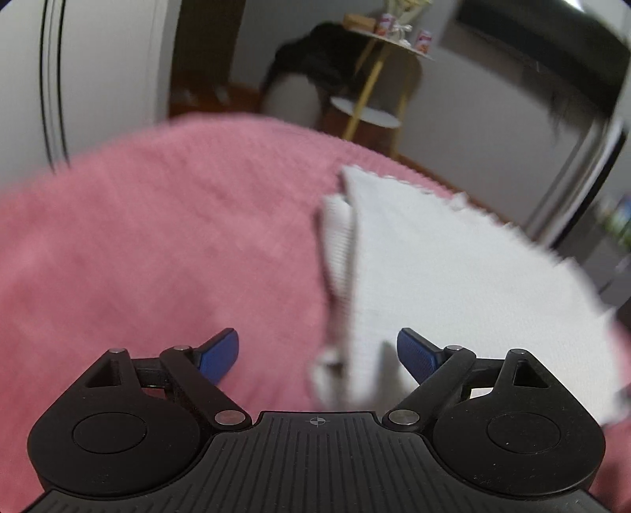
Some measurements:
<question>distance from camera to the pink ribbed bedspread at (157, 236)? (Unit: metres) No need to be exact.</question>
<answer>0.21</answer>
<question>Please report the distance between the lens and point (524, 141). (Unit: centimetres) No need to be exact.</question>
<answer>123</answer>
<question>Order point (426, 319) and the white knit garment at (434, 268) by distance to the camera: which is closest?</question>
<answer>point (426, 319)</answer>
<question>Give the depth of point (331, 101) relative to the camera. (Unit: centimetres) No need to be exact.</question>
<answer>140</answer>
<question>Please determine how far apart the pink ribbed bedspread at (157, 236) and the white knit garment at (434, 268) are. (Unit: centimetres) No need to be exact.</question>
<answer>24</answer>
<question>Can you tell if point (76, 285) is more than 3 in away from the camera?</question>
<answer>yes</answer>
